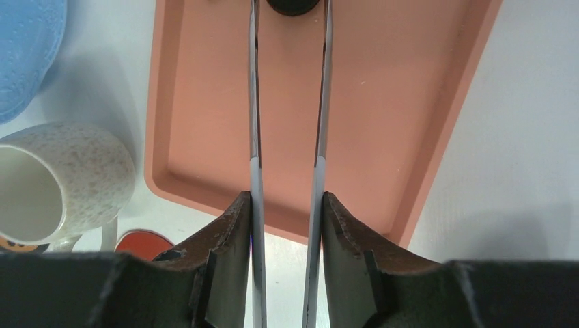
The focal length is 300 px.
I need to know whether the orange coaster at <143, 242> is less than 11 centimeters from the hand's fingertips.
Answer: no
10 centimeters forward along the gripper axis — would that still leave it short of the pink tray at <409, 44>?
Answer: yes
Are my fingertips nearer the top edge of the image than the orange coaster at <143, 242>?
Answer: yes
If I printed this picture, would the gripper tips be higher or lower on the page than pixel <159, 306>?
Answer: higher
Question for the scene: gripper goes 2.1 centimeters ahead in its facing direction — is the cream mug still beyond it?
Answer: yes
